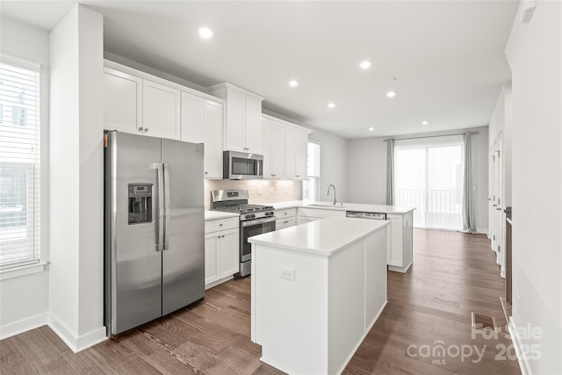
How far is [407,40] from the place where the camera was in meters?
2.80

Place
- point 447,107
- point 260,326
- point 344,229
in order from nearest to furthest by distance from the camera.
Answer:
point 260,326 < point 344,229 < point 447,107

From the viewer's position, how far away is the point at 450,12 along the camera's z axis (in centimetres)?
234

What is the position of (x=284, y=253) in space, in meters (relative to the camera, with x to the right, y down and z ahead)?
(0.02, 0.45, 1.92)

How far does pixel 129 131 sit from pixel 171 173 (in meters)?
0.66

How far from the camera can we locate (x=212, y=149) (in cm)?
386

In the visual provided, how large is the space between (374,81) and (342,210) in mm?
1949

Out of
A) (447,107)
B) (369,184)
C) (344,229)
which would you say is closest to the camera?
(344,229)

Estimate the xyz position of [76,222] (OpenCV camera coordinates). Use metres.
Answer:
(-1.65, 0.28, 2.27)

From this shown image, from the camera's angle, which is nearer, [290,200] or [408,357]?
[408,357]

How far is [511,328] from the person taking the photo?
7.87 feet

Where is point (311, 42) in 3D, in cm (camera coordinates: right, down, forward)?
(31, -147, 285)

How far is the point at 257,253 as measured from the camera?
6.72 feet

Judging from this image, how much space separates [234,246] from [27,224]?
6.88 feet

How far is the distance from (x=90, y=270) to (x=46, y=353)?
2.18ft

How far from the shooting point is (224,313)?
9.17 feet

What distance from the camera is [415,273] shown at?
13.1 ft

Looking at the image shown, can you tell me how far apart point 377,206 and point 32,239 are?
440 cm

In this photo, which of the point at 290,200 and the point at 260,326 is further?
the point at 290,200

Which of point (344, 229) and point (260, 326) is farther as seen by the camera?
point (344, 229)

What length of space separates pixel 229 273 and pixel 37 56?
9.78 feet

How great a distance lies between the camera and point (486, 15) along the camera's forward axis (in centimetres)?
237

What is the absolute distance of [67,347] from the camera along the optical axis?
2260 millimetres
